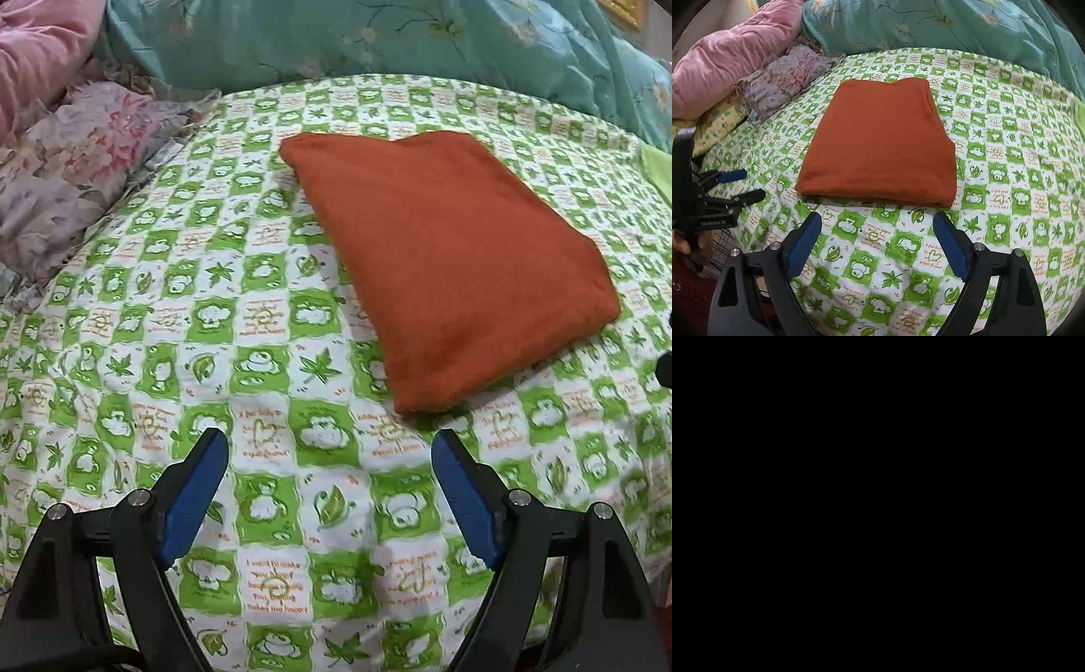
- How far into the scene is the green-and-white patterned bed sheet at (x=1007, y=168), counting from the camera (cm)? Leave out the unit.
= 20
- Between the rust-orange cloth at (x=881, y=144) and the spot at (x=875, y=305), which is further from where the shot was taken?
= rust-orange cloth at (x=881, y=144)
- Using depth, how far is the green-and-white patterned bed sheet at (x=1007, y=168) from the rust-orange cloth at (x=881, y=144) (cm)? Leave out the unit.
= 21
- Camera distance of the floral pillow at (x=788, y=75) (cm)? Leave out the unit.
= 44
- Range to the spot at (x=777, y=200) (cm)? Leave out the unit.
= 25
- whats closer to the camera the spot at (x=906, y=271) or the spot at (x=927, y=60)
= spot at (x=906, y=271)
